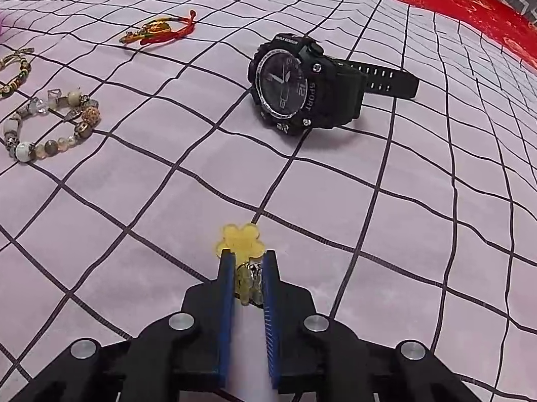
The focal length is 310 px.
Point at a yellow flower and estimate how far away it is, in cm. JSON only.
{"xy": [243, 240], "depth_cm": 12.3}
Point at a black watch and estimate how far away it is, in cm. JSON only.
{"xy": [302, 88], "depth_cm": 14.9}
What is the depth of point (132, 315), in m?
0.101
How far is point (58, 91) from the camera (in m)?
0.178
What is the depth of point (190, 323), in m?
0.077
